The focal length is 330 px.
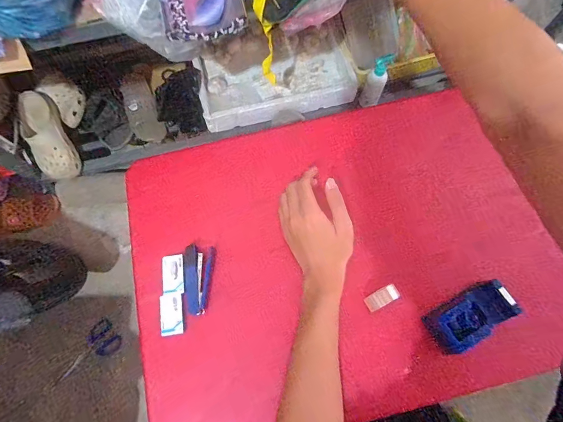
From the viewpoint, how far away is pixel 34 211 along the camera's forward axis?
3.411 ft

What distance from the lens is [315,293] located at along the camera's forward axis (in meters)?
0.435

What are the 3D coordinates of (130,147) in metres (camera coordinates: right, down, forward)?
(-0.488, -0.205, 1.058)

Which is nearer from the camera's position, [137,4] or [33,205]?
[137,4]

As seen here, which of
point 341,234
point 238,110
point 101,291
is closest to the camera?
point 341,234

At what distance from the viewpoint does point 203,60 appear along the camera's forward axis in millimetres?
1012

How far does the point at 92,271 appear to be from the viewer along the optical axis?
982mm

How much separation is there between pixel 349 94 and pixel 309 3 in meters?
0.416

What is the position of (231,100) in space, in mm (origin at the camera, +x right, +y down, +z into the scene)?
(-150, -329, 973)

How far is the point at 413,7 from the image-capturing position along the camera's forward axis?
1.144 ft

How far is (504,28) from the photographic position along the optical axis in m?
0.305

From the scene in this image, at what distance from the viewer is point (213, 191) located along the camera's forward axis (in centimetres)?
58.9

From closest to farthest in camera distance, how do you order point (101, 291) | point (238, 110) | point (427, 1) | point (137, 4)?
point (427, 1), point (137, 4), point (238, 110), point (101, 291)

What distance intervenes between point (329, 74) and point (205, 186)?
1.990ft

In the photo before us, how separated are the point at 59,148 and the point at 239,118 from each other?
504mm

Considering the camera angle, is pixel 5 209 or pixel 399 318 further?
pixel 5 209

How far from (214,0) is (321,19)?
182 mm

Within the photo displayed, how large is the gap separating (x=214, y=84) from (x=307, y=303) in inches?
30.13

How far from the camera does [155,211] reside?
52.9 cm

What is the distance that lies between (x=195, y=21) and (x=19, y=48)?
29.6cm

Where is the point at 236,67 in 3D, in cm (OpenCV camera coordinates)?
(-13.9, -44.1, 101.0)

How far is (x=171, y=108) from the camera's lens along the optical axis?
0.939 m
